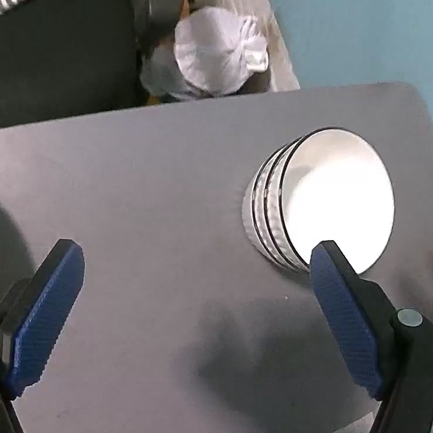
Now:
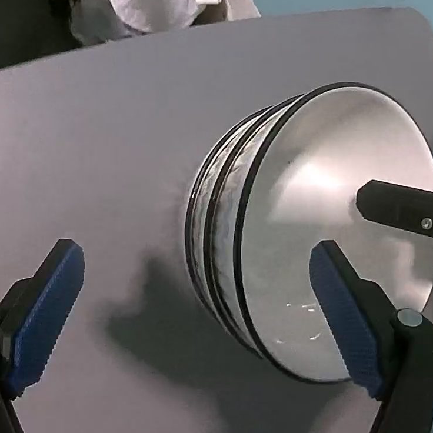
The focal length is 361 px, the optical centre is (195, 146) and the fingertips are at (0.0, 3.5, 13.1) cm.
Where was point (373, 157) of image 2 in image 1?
[356, 189]
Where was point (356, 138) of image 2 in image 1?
[346, 168]
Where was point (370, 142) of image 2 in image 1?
[354, 176]
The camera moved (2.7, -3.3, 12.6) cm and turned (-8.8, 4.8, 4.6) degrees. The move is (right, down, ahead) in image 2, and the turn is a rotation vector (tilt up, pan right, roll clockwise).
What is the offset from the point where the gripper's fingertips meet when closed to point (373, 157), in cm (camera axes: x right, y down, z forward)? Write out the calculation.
Same point in image 1: (356, 189)
Lens distortion: too large to triangulate
Depth ≈ 14.1 cm
Right of the camera ≈ 7.6 cm
Down from the camera ≈ 0.4 cm
From the fingertips = (right, down, depth) - fingertips = (7.6, 0.4, 14.1) - (0.0, 3.5, 13.1) = (7.6, -3.1, 1.0) cm
Between the fingers? no
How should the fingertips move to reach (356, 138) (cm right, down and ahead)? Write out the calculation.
Same point in image 1: (346, 168)
Lens distortion: too large to triangulate
Depth ≈ 14.1 cm
Right of the camera ≈ 6.7 cm
Down from the camera ≈ -0.4 cm
From the fingertips = (right, down, depth) - fingertips = (6.7, -0.4, 14.1) - (0.0, 3.5, 13.1) = (6.7, -3.9, 1.0) cm
Between the fingers? no
